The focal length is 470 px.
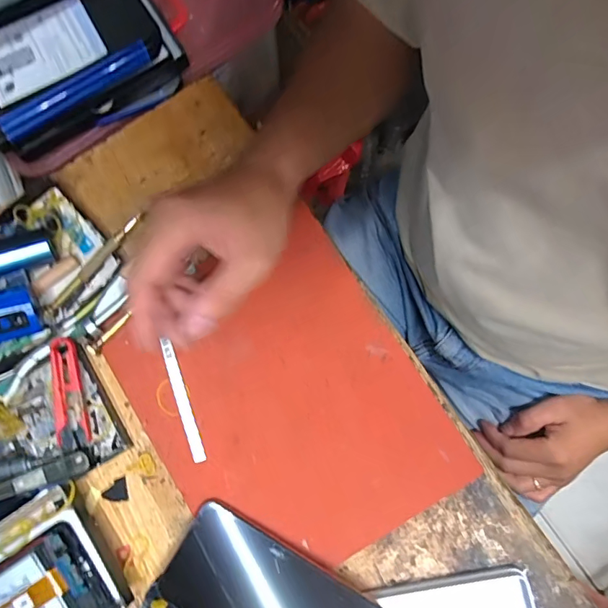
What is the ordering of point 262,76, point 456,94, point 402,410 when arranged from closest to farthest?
point 456,94, point 402,410, point 262,76

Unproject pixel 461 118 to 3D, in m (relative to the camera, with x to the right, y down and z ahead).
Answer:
(0.105, -0.122, 0.324)

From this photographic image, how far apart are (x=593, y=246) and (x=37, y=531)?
1.397ft

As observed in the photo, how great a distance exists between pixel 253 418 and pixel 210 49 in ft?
1.135

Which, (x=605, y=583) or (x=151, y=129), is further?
(x=605, y=583)

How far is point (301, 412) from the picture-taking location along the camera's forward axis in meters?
0.354

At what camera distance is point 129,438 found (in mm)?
359

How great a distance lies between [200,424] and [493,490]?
0.226 meters

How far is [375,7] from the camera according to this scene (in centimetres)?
35.9

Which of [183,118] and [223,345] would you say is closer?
[223,345]

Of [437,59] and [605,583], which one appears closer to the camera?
[437,59]

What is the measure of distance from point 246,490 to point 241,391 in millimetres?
74

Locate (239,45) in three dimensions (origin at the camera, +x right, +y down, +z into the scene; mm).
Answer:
(-63, -246, 470)

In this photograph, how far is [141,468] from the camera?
35.3 centimetres

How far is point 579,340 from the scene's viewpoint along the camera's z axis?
0.365m

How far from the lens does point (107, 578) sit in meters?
0.307

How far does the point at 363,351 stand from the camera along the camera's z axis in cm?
36.2

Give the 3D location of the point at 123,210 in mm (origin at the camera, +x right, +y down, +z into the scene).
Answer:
(-152, -77, 400)

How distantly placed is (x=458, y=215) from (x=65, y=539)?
375 mm

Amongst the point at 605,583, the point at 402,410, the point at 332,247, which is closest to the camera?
the point at 402,410

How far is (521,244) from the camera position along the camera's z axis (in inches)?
13.76

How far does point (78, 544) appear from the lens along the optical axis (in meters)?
0.309

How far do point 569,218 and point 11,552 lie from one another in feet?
1.449
